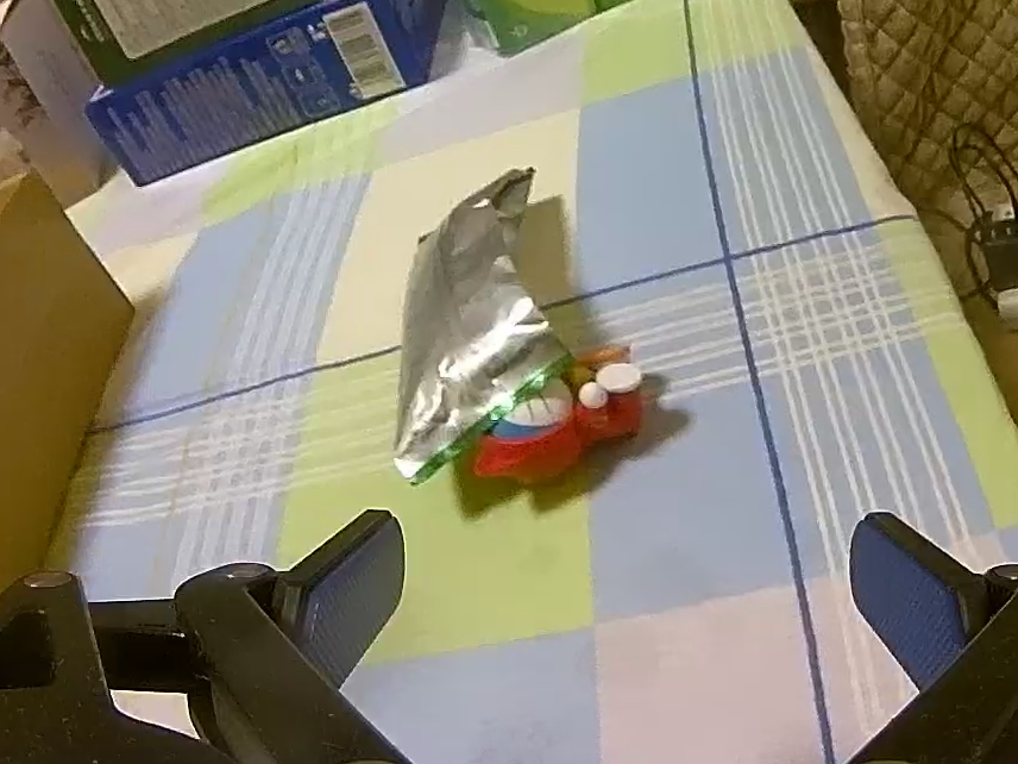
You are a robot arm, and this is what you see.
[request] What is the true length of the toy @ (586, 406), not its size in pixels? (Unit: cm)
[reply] Estimated 6.6cm.
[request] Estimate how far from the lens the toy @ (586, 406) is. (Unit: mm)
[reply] It's about 336mm away.
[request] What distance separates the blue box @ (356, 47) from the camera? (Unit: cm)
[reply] 60.6cm from the camera.
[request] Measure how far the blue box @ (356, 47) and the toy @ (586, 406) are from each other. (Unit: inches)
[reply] That's roughly 15.7in.
